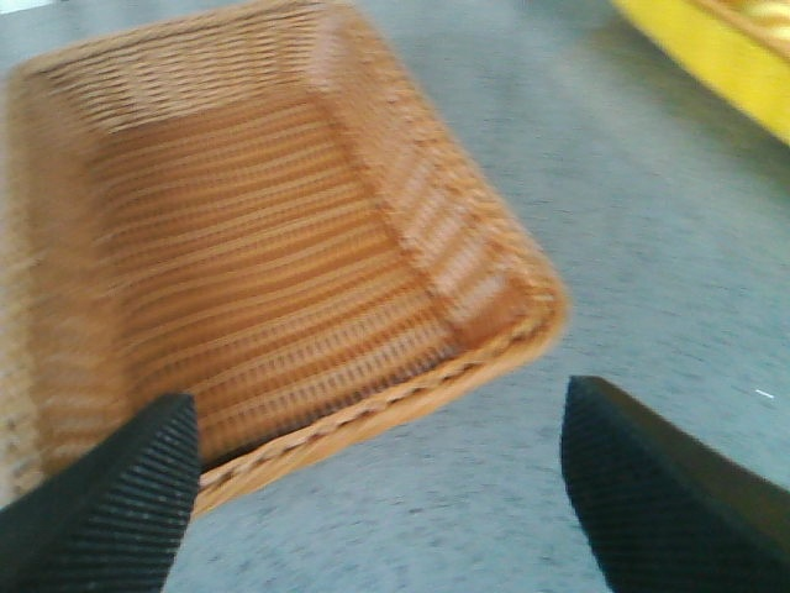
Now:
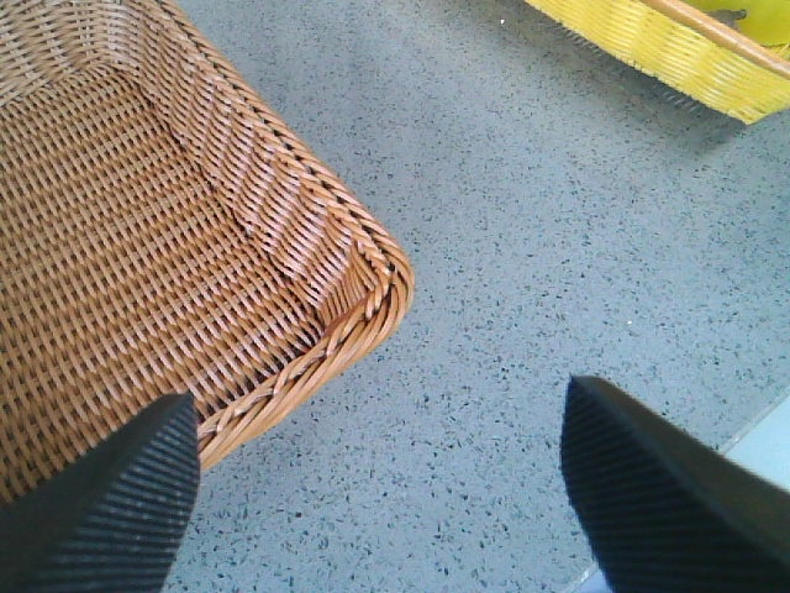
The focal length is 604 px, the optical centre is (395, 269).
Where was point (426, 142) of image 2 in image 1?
[579, 193]
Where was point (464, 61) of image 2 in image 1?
[626, 123]
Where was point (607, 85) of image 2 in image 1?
[772, 165]
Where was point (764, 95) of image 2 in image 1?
out of view
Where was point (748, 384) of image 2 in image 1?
out of view
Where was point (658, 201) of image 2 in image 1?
out of view
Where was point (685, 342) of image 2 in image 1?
out of view
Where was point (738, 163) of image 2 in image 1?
out of view
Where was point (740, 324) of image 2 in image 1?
out of view
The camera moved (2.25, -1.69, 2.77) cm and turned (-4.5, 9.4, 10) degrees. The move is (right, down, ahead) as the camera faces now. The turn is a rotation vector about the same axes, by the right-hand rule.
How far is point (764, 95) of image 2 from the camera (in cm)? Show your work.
Same point in image 1: out of view, so can't triangulate
Estimated depth ~ 36.2 cm
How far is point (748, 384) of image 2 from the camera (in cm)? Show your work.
Same point in image 1: out of view, so can't triangulate
Estimated depth ~ 29.6 cm
